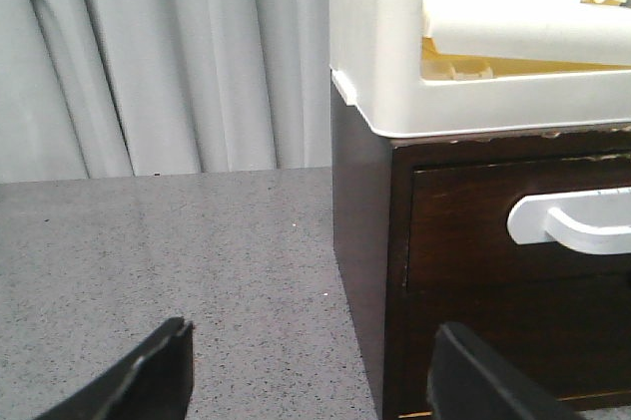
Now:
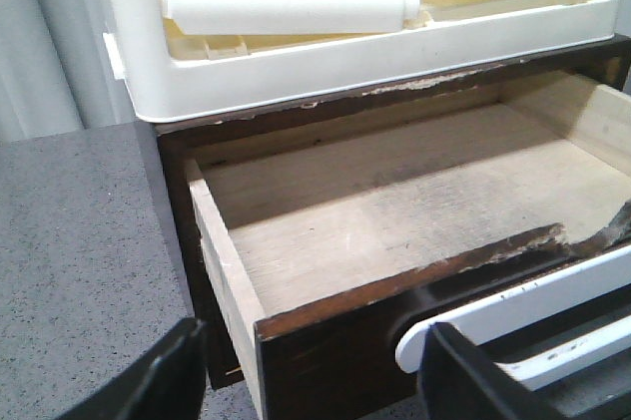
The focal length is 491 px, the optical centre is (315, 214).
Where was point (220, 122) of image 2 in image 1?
[455, 141]
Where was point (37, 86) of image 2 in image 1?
[247, 126]
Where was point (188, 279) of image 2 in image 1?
[386, 301]
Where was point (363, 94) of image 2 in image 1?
[613, 130]
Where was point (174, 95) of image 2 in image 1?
[415, 111]
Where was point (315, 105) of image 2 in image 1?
[557, 135]
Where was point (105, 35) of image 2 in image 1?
[334, 71]
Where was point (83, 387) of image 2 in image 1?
[258, 395]
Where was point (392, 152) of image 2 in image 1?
hidden
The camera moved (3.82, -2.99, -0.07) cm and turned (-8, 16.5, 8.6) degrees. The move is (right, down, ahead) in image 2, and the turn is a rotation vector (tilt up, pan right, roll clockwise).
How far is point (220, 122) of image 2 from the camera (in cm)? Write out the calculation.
Match in image 1: (455, 141)
Lens distortion: small
With the camera's turn undone = (455, 141) rotated by (8, -16.5, -8.6) degrees = (295, 63)
Disparity in x = 295 - 220 = 75 px
Pixels from centre = 295 - 315 = -20 px
Depth = (focal length * move right - pixels from centre * move ahead) / disparity = (491 * 3.82 - (-20) * (-0.07)) / 75 = (1875.62 - 1.4) / 75 = 1874.22 / 75 = 25.0 cm
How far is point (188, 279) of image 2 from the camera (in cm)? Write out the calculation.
Match in image 1: (386, 301)
Lens distortion: small
With the camera's turn undone = (386, 301) rotated by (8, -16.5, -8.6) degrees = (251, 230)
Disparity in x = 251 - 188 = 63 px
Pixels from centre = 251 - 315 = -64 px
Depth = (focal length * move right - pixels from centre * move ahead) / disparity = (491 * 3.82 - (-64) * (-0.07)) / 63 = (1875.62 - 4.48) / 63 = 1871.14 / 63 = 29.7 cm
